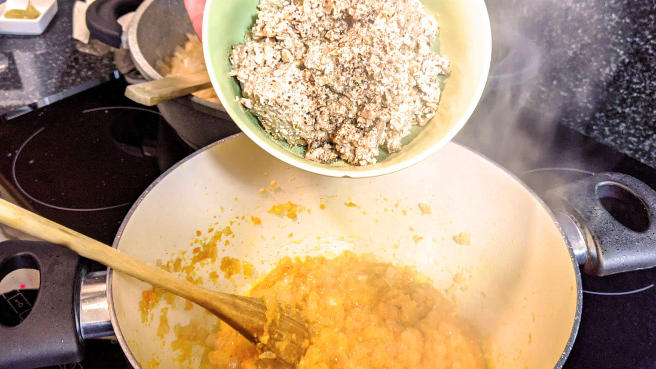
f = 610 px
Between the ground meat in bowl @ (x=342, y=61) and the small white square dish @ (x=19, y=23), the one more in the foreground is the ground meat in bowl.
